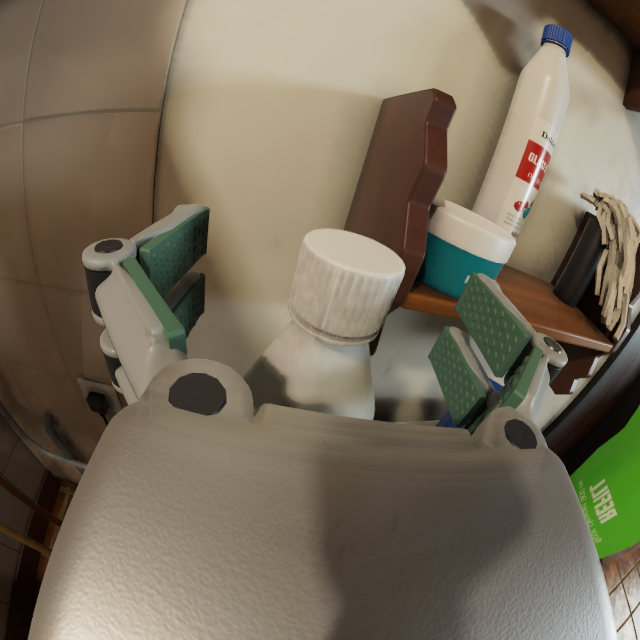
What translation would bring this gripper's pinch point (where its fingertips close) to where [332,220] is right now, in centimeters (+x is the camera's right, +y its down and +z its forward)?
(0.7, -9.0, 17.5)

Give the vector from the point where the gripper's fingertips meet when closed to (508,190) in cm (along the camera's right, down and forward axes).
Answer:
(17.3, -11.0, 10.3)

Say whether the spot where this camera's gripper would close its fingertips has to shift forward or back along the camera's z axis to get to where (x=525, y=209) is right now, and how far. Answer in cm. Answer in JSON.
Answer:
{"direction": "forward", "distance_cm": 11.1}

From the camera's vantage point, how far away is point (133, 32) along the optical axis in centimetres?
15.4

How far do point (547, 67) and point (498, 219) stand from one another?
0.174 m

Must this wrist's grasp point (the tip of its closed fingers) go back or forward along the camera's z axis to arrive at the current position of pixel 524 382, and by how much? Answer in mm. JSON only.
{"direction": "back", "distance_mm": 67}

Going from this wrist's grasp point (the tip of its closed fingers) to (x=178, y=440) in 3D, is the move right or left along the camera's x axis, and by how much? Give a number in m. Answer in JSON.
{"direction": "left", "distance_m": 0.023}

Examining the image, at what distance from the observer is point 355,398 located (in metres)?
0.118

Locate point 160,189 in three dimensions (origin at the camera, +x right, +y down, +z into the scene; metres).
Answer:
(-0.165, -0.135, 0.263)

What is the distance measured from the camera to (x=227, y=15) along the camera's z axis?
166mm

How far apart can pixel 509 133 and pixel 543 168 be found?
4.8 cm

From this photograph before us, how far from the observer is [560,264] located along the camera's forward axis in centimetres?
34.9

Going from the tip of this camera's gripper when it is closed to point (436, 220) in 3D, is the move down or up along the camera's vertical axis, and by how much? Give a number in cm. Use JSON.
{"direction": "up", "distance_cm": 5.0}

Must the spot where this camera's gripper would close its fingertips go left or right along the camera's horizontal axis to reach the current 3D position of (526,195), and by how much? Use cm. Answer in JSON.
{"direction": "right", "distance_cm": 19.3}

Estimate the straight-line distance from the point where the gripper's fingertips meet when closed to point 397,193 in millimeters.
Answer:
95

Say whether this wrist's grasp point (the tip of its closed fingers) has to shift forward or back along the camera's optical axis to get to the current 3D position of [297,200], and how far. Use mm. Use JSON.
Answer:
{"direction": "forward", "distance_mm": 159}

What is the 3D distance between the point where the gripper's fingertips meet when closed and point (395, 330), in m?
0.288

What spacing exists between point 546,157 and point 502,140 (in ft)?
0.156

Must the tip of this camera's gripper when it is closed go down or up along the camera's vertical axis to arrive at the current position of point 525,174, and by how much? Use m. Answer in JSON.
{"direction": "up", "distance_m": 0.124}

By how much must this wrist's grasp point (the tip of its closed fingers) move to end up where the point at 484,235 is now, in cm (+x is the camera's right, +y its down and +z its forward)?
(9.5, -3.9, 3.5)
